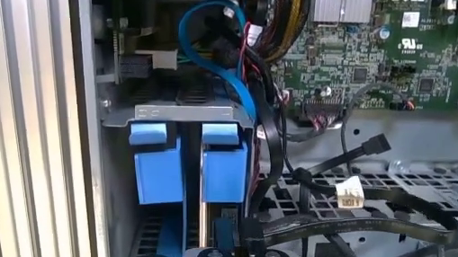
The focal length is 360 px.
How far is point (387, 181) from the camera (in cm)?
30.7
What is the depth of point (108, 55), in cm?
16.2
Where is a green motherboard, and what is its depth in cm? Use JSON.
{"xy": [421, 46], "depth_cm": 28.7}
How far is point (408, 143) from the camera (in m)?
0.325
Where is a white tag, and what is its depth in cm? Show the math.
Pixel: (349, 190)
Opposite edges: (348, 179), (351, 208)
Apparent span = √((351 - 348)² + (208 - 179)²) = 29 px
Actual span ≈ 1.6 cm
Distance from the camera = focal length × actual span / apparent span = 360 × 1.6 / 29 = 19.9 cm
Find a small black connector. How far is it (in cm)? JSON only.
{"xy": [378, 145], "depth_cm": 27.7}
